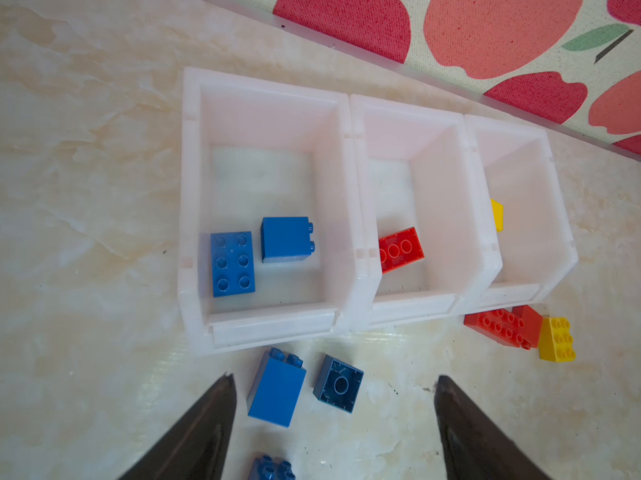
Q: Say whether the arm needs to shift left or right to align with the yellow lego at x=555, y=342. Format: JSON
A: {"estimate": "right"}
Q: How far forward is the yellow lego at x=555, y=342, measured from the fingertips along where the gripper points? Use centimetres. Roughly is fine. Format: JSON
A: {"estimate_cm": 17}
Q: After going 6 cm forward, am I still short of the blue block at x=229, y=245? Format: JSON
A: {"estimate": true}
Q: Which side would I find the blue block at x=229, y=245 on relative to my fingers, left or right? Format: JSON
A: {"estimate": "left"}
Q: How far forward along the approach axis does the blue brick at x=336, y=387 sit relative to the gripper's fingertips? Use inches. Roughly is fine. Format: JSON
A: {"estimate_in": 3}
